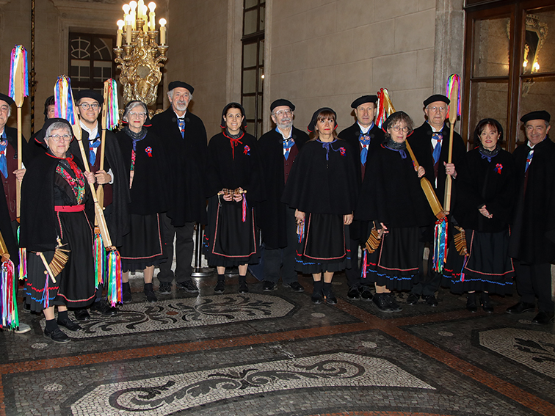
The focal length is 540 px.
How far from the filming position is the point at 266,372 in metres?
3.36

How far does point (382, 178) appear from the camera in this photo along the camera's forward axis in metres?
4.68

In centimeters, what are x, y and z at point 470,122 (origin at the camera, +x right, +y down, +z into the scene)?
(196, -88, 574)

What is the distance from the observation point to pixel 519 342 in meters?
4.07

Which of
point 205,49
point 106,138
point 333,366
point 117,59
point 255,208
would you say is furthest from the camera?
point 205,49

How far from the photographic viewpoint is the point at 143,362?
134 inches

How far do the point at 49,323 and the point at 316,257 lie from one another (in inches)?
88.7

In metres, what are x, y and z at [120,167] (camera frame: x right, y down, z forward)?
(-1.26, -0.32, 4.25)

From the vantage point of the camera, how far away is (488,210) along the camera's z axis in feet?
15.5

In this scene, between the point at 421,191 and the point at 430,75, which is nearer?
the point at 421,191

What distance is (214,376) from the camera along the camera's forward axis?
3260mm

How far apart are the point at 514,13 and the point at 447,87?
87 centimetres

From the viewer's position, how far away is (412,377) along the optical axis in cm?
339

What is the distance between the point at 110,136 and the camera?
4.24 metres

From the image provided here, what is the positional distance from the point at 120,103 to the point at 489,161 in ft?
34.2

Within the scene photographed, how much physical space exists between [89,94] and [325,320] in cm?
256

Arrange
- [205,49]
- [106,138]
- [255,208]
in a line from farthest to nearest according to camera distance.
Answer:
[205,49] > [255,208] > [106,138]

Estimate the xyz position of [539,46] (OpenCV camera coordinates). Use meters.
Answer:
(2.41, -1.50, 5.22)

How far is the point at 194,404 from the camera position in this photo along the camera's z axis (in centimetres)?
291

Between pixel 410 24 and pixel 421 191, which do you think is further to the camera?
pixel 410 24

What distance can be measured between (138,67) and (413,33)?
131 inches

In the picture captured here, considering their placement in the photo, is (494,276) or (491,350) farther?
(494,276)

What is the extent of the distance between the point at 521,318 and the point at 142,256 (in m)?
3.17
